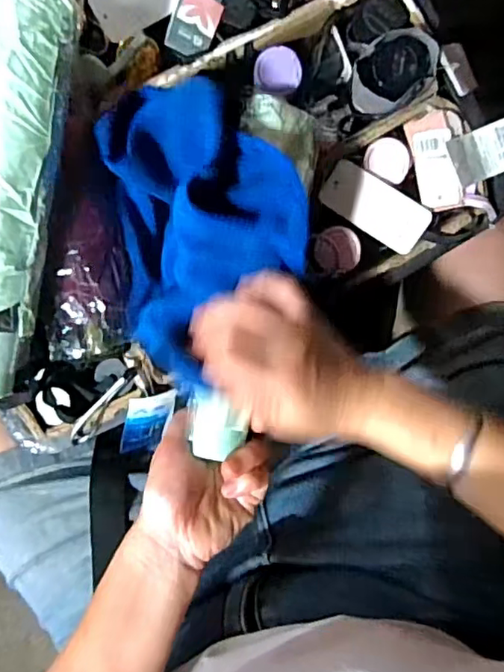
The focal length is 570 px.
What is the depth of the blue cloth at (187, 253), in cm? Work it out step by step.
Opposite edges: (150, 87), (205, 388)
True span ≈ 22.1 cm
Span in pixels = √((205 - 150)² + (388 - 87)²) = 306 px
Depth = focal length · true span / span in pixels = 570 · 22.1 / 306 = 41.2 cm
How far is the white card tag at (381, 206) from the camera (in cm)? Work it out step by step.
Opposite edges: (328, 177), (421, 237)
True span ≈ 9.2 cm
Span in pixels = √((421 - 328)² + (237 - 177)²) = 111 px
Depth = focal length · true span / span in pixels = 570 · 9.2 / 111 = 47.2 cm
